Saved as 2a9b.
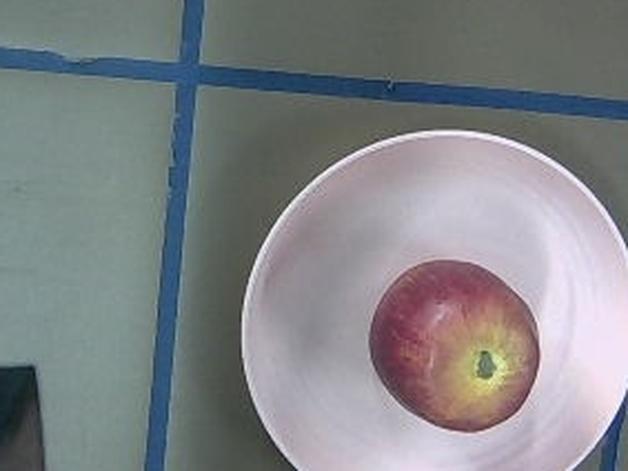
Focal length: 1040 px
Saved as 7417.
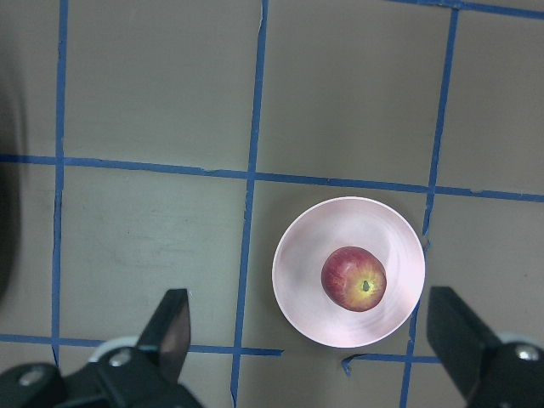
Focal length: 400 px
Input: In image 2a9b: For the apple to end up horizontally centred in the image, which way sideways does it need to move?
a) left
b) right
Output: a)
